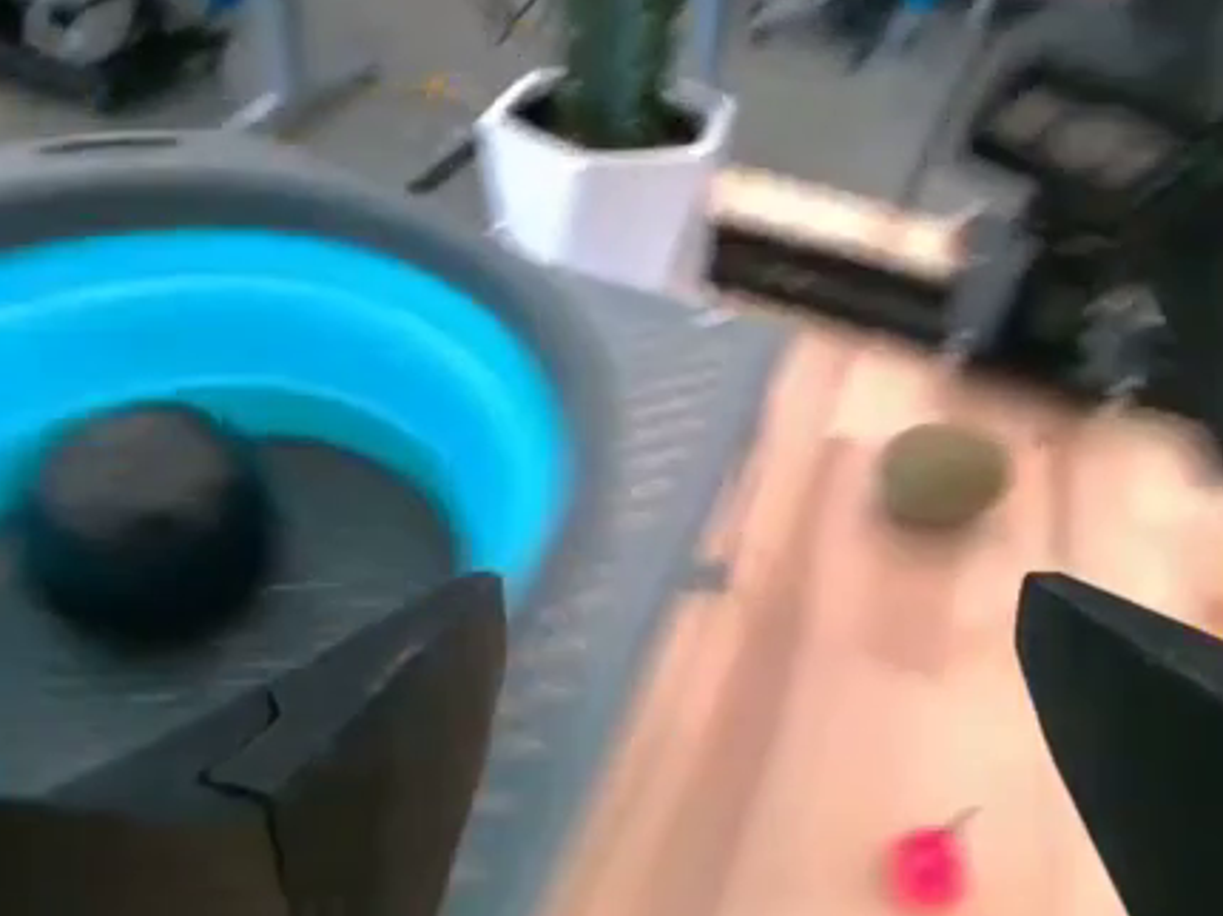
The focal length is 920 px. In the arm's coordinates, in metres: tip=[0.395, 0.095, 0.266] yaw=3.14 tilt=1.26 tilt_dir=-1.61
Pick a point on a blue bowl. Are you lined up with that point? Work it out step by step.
Blue bowl: at (86, 277)
Spot straight below the gripper: below the image
Error right in the image ≈ -0.161 m
Error up in the image ≈ 0.141 m
Image right, in the arm's axes = (cos(yaw), sin(yaw)) = (cos(3.14), sin(3.14)) = (-1.000, 0.002)
Image up, in the arm's axes = (-sin(yaw), cos(yaw)) = (-0.002, -1.000)
Move = error right × image right + error up × image up = -0.161 × (-1.000, 0.002) + 0.141 × (-0.002, -1.000) = (0.161, -0.141) m
Goal = tip + move = (0.395, 0.095) + (0.161, -0.141) = (0.556, -0.046) m
Distance to move = √(0.161² + (-0.141)²) = 0.214 m
Lined up (within 0.02 m)? 0.214 ≥ 0.02, so no
